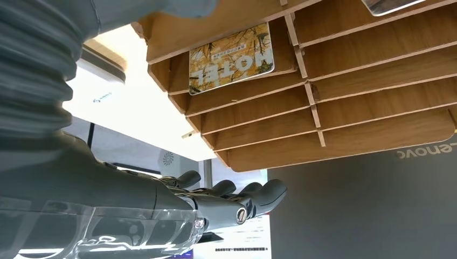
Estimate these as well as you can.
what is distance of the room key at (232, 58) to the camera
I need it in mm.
Approximately 139 millimetres.
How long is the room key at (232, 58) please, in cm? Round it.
close to 5 centimetres
